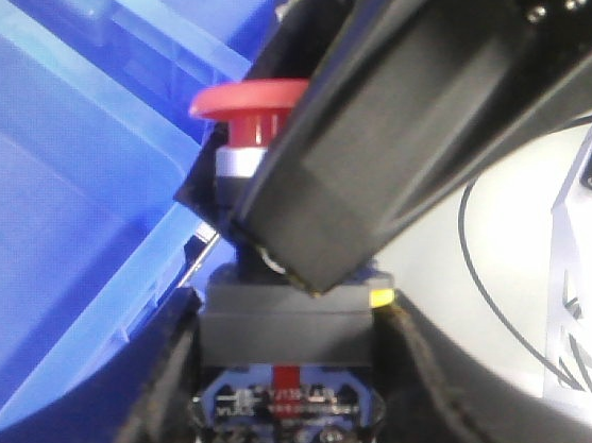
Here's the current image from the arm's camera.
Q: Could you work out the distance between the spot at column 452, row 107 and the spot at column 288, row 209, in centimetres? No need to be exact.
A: 3 centimetres
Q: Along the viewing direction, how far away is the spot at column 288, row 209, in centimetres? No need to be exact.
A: 8 centimetres
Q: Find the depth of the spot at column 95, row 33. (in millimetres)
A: 293 millimetres
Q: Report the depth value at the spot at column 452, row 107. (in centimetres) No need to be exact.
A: 8 centimetres
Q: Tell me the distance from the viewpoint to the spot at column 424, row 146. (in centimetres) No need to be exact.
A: 8 centimetres
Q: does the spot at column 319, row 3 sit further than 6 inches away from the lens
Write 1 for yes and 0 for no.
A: 0
